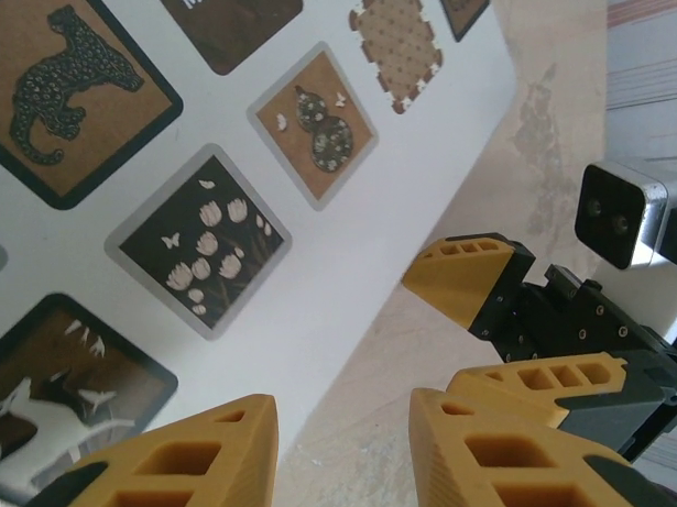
Q: The surface at [96, 222] — depth? A rough figure will do. Spell it out.
A: Ninety-five millimetres.
Q: How far from the camera would you say the surface at [193, 154] is? A rough figure will do. Spell it out.
A: One hundred eight millimetres.
Q: How far does the surface at [494, 447] lie from the point of view of this shot? A rough figure will do. Spell it out.
A: Seventy-two millimetres.
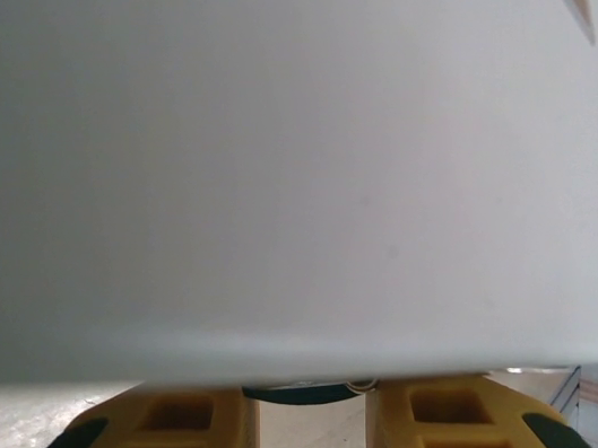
Q: The surface at [215, 392] — depth? A rough figure will do. Spell it out.
A: Seventy-two millimetres.
Q: How far from the camera would you say the surface at [318, 439] is? A rough figure will do. Spell it out.
A: Two hundred twenty millimetres.
Q: How far does the surface at [187, 406] lie from the point of view of this shot? A rough figure will do. Spell it out.
A: Seventy-four millimetres.
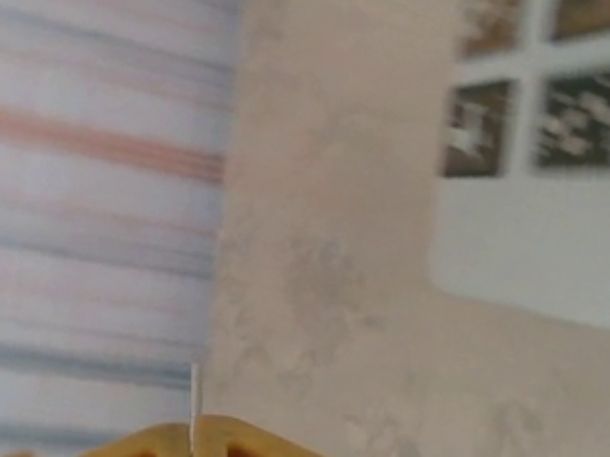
Q: The surface at [103, 203] — depth? A rough figure will do. Spell it out.
A: Seven hundred seventy millimetres.
Q: How far from the camera would you say the surface at [327, 81] is? A rough figure will do. Spell it out.
A: Six hundred thirteen millimetres.
Q: How far does the surface at [425, 70] lie from the point of view of this shot? A rough figure will do. Spell it out.
A: Four hundred ninety-nine millimetres.
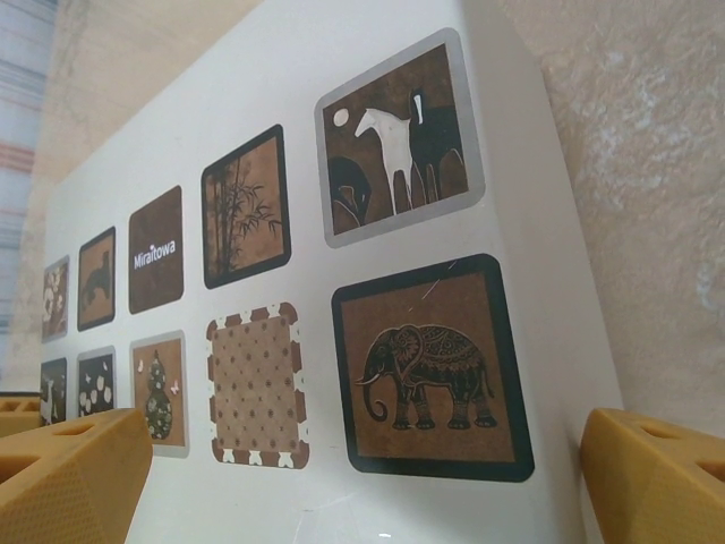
Q: The surface at [595, 426] — depth? A rough figure will do. Spell it out.
A: Eighty-eight millimetres.
Q: How far from the camera would you say the surface at [589, 337] is? A rough figure will do. Spell it out.
A: One hundred twenty-one millimetres.
Q: How far does the surface at [412, 451] lie from the point of view of this shot? A rough figure will do. Spell it out.
A: Eighty-nine millimetres.
